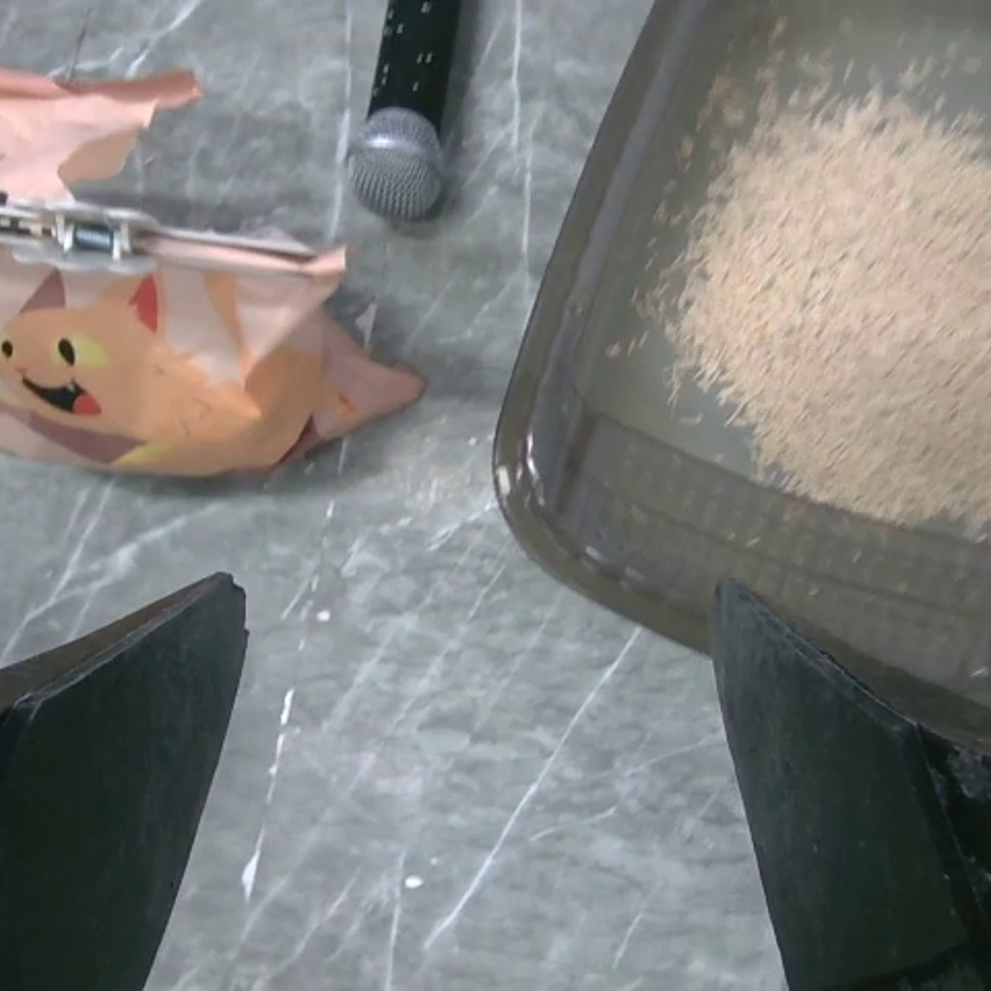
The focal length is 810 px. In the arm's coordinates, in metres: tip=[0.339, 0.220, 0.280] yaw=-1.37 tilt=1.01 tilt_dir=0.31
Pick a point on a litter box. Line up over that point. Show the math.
Litter box: at (632, 490)
Spot straight below the gripper: (575, 591)
Offset right in the image ≈ 0.025 m
Offset up in the image ≈ 0.042 m
Image right, in the arm's axes = (cos(yaw), sin(yaw)) = (cos(-1.37), sin(-1.37)) = (0.199, -0.980)
Image up, in the arm's axes = (-sin(yaw), cos(yaw)) = (0.980, 0.199)
Move = offset right × image right + offset up × image up = 0.025 × (0.199, -0.980) + 0.042 × (0.980, 0.199) = (0.046, -0.016) m
Target = tip + move = (0.339, 0.220) + (0.046, -0.016) = (0.385, 0.204) m
Length of the move = √(0.046² + (-0.016)²) = 0.049 m
Lined up before moving (within 0.02 m)? 0.049 ≥ 0.02, so no
